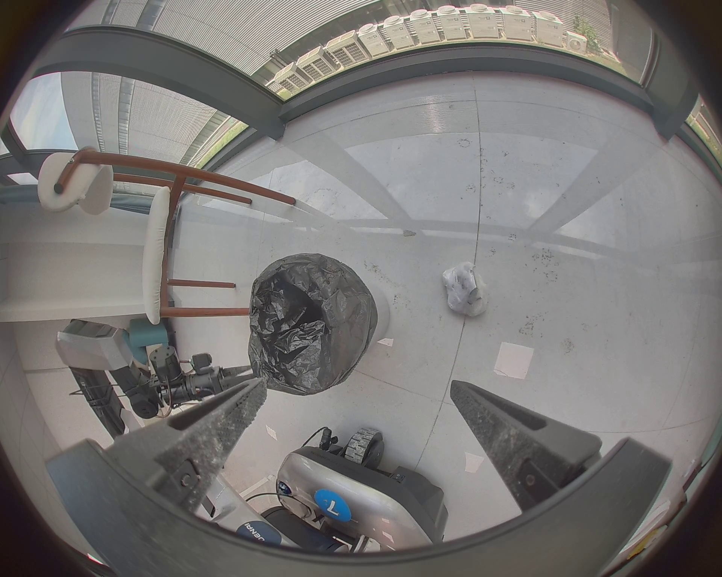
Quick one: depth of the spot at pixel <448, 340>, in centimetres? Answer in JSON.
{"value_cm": 41.7}
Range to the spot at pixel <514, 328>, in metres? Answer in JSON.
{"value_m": 0.343}
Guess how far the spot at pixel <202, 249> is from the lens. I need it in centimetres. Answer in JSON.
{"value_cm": 122.2}
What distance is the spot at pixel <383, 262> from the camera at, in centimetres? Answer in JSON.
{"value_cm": 49.4}
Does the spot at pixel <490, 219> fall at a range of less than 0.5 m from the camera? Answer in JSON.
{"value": true}
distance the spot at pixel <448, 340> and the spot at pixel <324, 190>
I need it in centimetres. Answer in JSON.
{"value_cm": 57.0}
